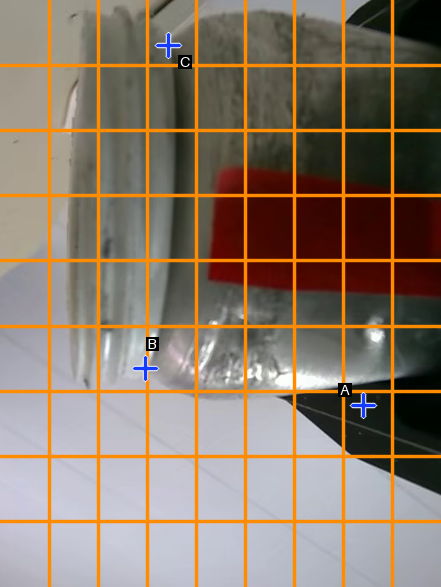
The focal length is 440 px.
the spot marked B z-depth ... 0.065 meters
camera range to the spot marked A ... 0.063 meters
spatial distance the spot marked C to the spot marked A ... 0.059 meters
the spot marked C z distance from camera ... 0.063 meters
